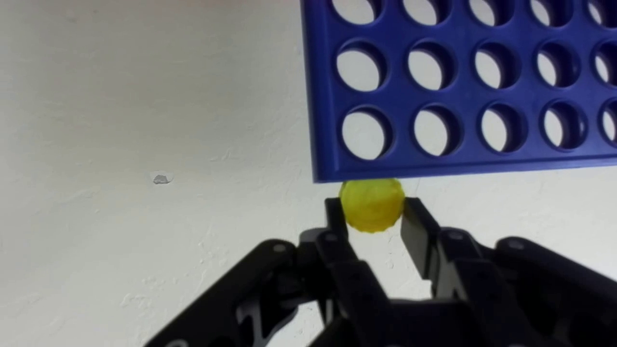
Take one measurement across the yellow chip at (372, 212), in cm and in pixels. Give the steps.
Physical size: about 2.5 cm
Edges: (371, 180), (373, 232)
Size in the image = sqrt((373 - 371)^2 + (232 - 180)^2) = 52 px
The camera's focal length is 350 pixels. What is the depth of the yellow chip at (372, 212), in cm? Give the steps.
Distance = focal length * physical size / size in the image = 350 * 2.5 / 52 = 16.8 cm
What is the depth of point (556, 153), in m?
0.179
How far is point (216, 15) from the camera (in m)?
0.358
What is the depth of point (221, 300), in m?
0.093
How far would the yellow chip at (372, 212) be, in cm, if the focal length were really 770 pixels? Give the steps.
Distance = focal length * physical size / size in the image = 770 * 2.5 / 52 = 37.0 cm
